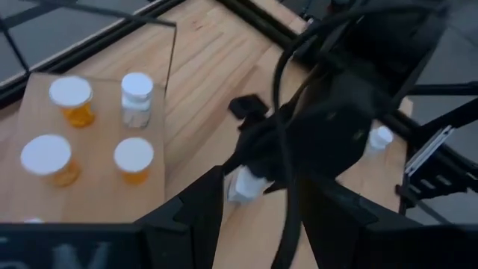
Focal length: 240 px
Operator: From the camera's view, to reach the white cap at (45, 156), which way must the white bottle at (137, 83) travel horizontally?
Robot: Left
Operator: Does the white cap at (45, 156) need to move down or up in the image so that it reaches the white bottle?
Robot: Up
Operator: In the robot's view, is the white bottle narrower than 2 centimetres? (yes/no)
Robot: No
